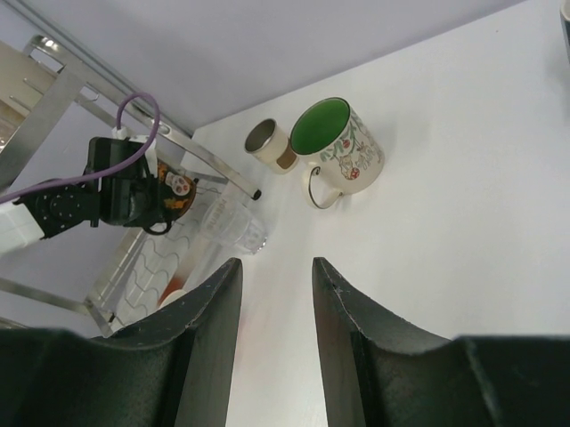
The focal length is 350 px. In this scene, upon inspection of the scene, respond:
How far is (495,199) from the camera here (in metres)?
0.397

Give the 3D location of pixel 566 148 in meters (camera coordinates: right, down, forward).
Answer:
(0.307, -0.075, 0.375)

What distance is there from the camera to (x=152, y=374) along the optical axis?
4.8cm

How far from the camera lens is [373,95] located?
0.618 meters

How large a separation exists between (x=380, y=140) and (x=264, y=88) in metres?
0.380

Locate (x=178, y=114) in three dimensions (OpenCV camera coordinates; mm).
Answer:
(-306, -295, 1000)

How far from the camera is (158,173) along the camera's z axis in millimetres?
550

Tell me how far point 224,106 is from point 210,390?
0.907 meters

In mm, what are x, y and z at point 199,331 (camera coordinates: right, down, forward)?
(-18, 24, 74)

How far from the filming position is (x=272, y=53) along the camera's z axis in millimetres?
724

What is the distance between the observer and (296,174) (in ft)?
2.117

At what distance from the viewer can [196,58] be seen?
791 millimetres

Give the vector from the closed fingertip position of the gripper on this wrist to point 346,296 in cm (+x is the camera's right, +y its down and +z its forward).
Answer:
(2.1, 0.3, -5.0)

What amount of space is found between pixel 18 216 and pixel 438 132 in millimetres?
545

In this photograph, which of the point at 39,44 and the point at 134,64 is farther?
the point at 134,64

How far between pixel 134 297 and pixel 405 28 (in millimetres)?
727

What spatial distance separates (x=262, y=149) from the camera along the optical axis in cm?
61.2

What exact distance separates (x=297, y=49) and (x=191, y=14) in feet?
0.732

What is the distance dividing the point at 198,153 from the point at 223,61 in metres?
0.303

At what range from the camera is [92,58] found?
2.854 feet

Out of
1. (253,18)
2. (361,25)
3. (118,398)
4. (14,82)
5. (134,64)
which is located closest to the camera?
(118,398)

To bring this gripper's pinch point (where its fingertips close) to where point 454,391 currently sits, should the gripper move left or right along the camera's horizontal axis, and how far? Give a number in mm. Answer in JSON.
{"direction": "right", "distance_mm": 21}

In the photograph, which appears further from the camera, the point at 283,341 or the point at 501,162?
the point at 283,341

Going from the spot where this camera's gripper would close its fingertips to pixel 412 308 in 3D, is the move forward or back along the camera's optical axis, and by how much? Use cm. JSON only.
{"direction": "forward", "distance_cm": 24.8}

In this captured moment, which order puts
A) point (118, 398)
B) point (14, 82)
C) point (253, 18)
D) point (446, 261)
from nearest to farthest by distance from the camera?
point (118, 398), point (446, 261), point (14, 82), point (253, 18)

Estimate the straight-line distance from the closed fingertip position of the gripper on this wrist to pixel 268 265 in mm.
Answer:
434

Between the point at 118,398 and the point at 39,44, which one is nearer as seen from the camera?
the point at 118,398
